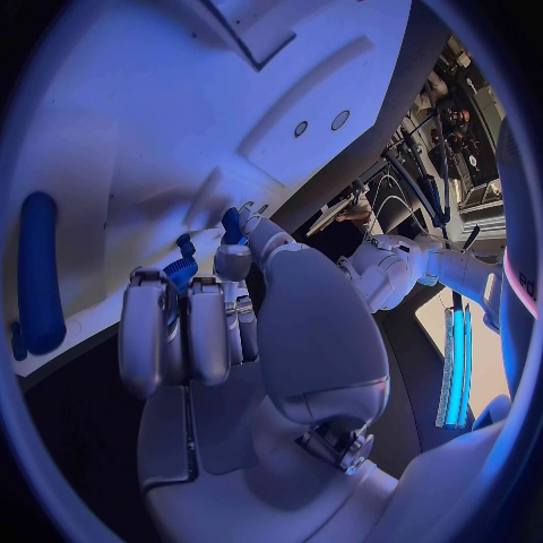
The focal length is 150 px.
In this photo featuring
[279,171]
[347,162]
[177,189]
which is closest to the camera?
[177,189]

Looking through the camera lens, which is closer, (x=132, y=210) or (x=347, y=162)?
(x=132, y=210)

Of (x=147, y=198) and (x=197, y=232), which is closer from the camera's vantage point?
(x=147, y=198)

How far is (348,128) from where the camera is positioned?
0.422ft

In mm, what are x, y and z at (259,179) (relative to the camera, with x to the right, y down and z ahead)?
(-7, -68, 131)

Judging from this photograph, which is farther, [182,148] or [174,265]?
[174,265]

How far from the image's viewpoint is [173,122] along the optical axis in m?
0.05

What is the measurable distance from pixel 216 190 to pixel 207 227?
4.2 cm

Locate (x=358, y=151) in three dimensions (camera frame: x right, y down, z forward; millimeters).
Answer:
(183, -194, 239)

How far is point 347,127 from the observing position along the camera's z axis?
0.410 feet

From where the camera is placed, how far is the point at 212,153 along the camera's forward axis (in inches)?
3.13

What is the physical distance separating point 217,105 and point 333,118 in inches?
3.94

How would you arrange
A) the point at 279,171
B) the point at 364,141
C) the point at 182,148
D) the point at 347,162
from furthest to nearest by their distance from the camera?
the point at 347,162 > the point at 364,141 > the point at 279,171 > the point at 182,148

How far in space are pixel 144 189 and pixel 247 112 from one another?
6.8 cm

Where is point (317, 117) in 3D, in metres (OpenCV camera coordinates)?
(0.038, -0.094, 0.090)

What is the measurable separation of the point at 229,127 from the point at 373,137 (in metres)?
0.32

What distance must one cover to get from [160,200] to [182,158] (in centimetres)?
2.8

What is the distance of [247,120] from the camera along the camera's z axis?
7.4 cm

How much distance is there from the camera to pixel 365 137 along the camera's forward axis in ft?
0.66

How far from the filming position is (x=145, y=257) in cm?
11.0

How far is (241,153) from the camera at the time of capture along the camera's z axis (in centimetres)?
9.4

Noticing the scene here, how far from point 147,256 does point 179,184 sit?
67mm

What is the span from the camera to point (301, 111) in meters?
0.08
